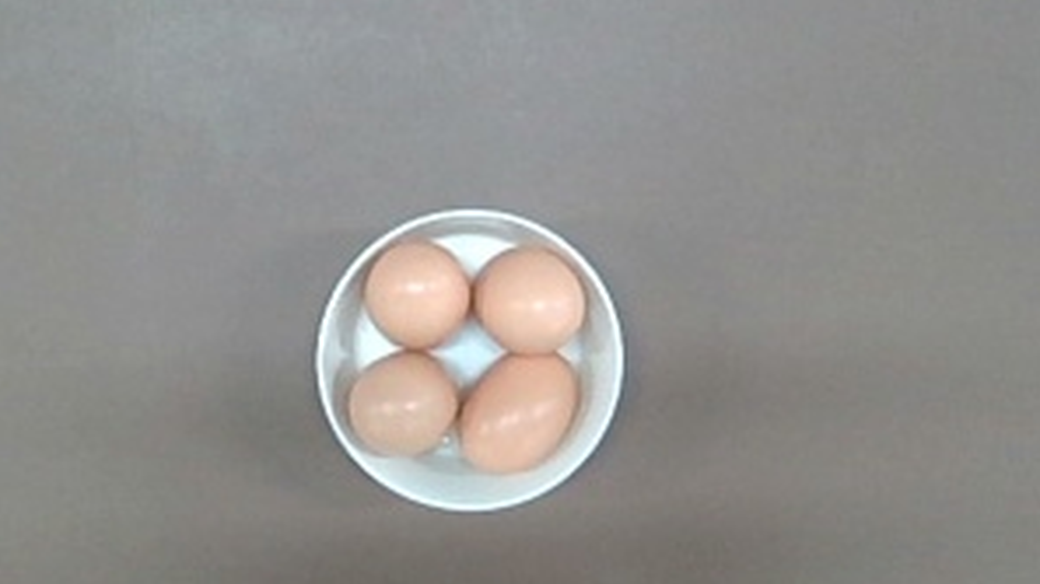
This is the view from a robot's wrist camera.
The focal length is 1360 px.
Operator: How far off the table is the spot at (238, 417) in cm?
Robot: 0.0 cm
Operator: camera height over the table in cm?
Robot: 57.2 cm
